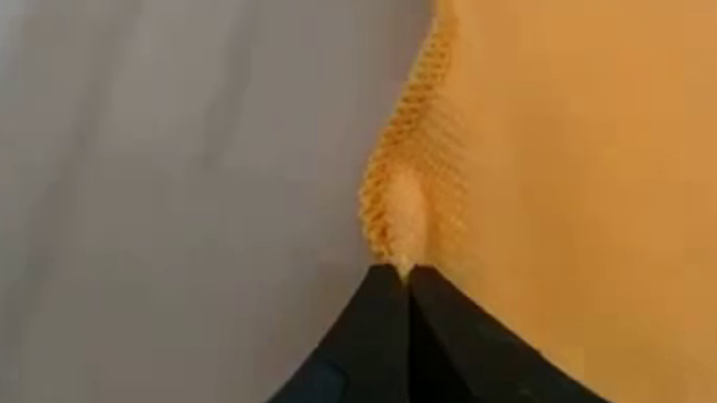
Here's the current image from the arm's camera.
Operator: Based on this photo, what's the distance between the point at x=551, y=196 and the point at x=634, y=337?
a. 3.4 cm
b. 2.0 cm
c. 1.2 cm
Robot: a. 3.4 cm
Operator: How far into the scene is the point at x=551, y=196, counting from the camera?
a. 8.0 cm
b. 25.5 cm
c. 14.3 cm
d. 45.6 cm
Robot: c. 14.3 cm
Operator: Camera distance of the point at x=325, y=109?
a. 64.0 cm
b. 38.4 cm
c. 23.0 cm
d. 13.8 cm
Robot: d. 13.8 cm
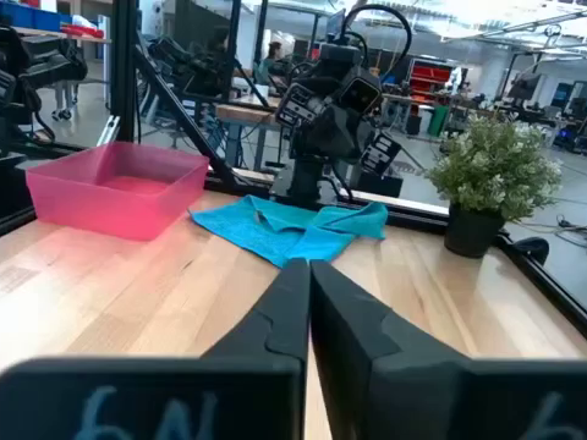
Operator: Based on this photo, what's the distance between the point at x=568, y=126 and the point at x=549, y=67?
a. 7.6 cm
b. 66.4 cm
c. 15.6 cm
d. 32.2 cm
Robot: b. 66.4 cm
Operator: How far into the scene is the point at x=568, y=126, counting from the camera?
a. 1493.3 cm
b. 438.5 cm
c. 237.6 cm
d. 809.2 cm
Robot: b. 438.5 cm
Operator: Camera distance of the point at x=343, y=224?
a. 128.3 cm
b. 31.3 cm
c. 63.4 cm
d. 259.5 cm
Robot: c. 63.4 cm
